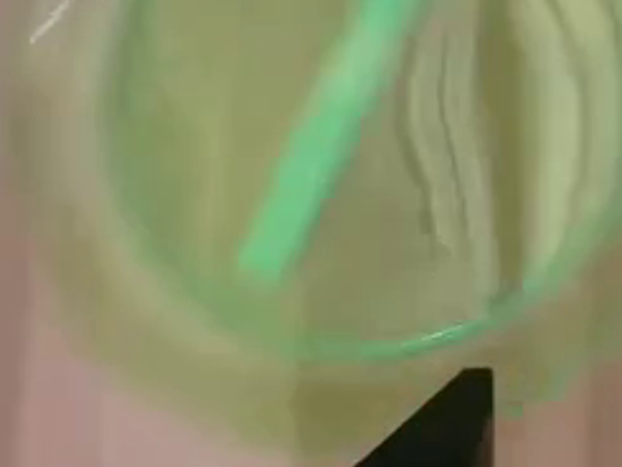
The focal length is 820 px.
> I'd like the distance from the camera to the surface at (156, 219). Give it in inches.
Around 7.5 inches.
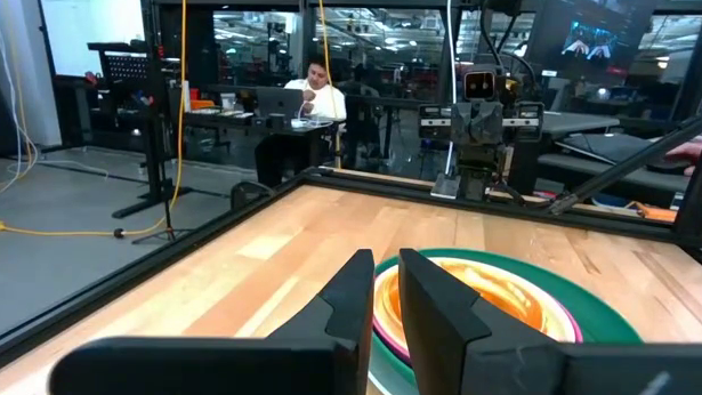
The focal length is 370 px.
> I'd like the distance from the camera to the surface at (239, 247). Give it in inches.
Around 20.4 inches.
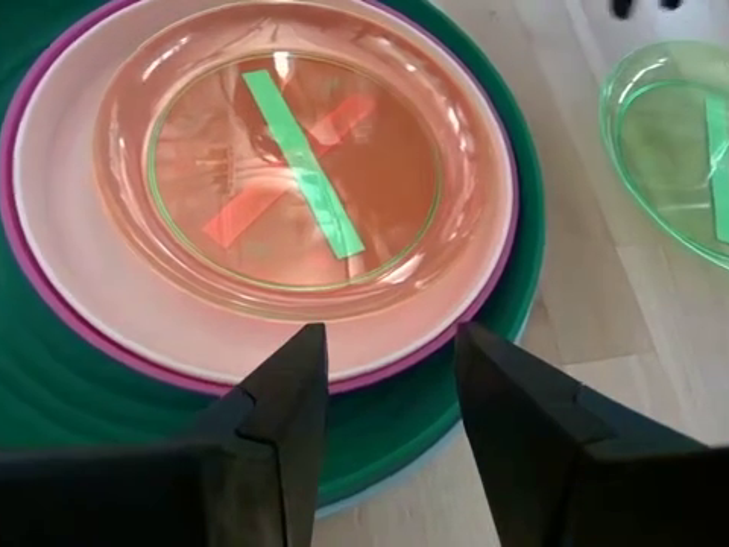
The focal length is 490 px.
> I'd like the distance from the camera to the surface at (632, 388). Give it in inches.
Around 8.5 inches.
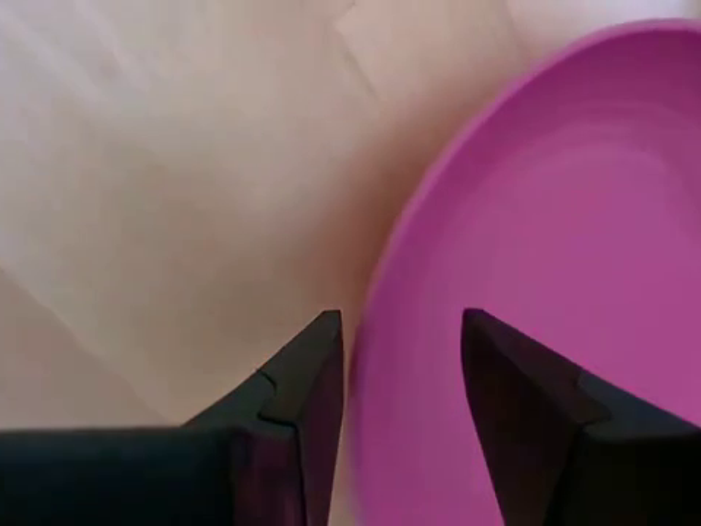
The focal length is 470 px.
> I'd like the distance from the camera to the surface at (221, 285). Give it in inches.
Around 4.5 inches.
